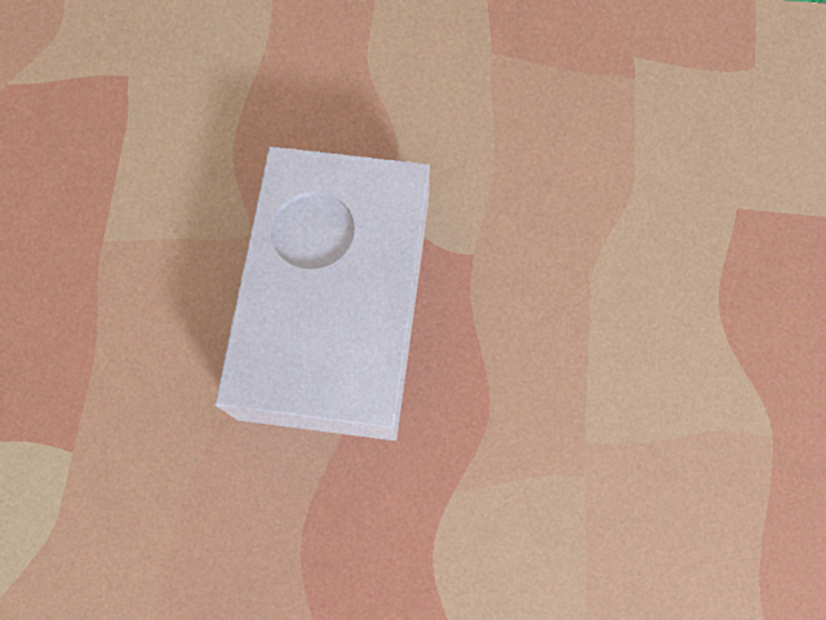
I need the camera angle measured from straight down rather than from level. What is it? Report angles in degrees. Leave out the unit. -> 17
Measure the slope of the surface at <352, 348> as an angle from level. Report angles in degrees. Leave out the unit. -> 0
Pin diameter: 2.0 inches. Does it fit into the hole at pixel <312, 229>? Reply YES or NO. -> NO.
